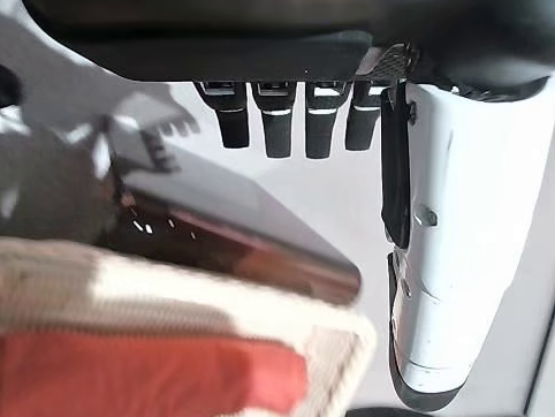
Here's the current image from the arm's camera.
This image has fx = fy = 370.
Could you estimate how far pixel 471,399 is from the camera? 129.5 centimetres
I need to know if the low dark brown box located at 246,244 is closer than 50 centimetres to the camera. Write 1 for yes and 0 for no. 1
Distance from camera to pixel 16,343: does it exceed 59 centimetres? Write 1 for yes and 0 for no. 0
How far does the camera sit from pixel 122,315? 27.4 centimetres
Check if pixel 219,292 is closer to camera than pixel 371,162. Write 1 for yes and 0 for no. 1
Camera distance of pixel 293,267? 37.8 centimetres
